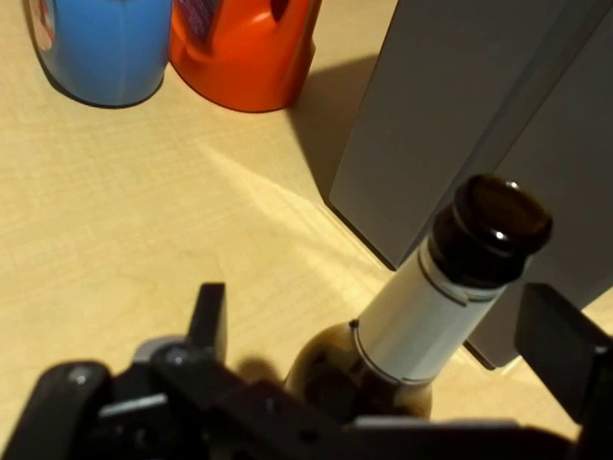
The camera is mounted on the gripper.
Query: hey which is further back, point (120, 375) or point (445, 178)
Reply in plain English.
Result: Of point (120, 375) and point (445, 178), the more remote from the camera is point (445, 178).
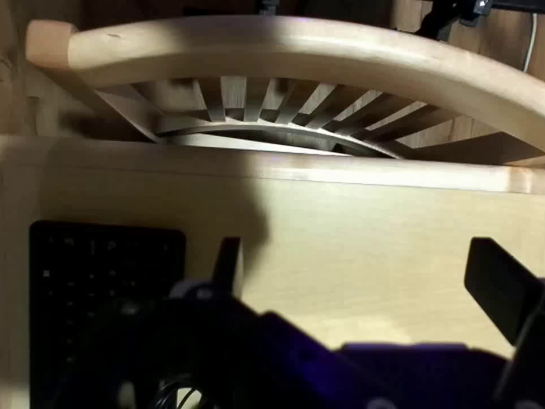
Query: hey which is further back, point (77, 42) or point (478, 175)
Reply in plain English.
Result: Of point (77, 42) and point (478, 175), the more remote from the camera is point (478, 175).
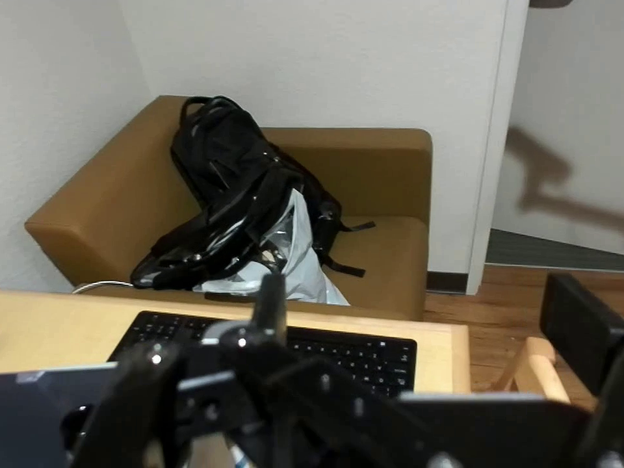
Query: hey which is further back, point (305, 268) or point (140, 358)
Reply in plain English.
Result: Of point (305, 268) and point (140, 358), the more remote from the camera is point (305, 268).
